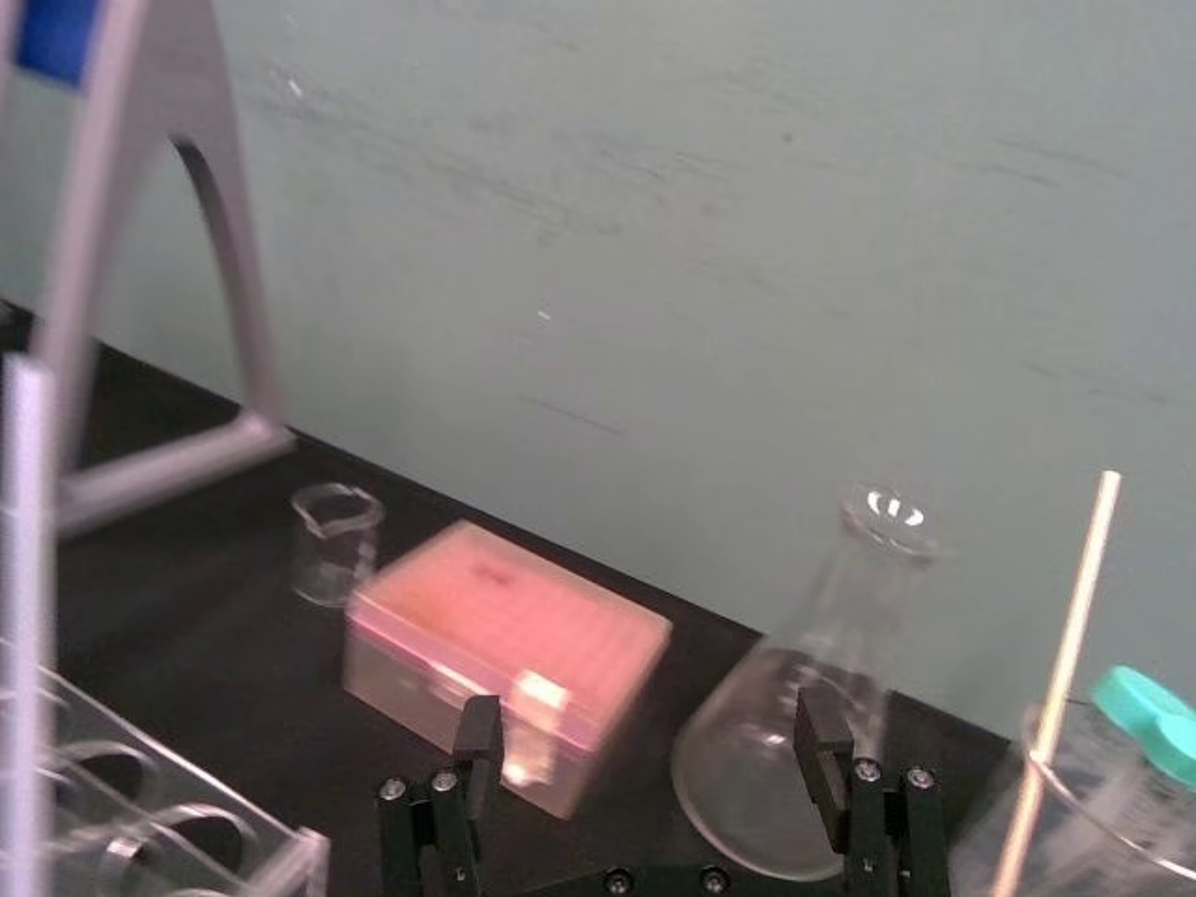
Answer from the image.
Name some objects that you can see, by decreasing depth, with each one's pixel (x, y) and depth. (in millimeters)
small glass beaker: [337, 537]; 350 mm
white plastic stand: [156, 75]; 324 mm
pink plastic box: [468, 612]; 313 mm
glass Erlenmeyer flask: [737, 778]; 295 mm
tube with teal cap: [1120, 757]; 253 mm
blue plastic object: [1127, 697]; 252 mm

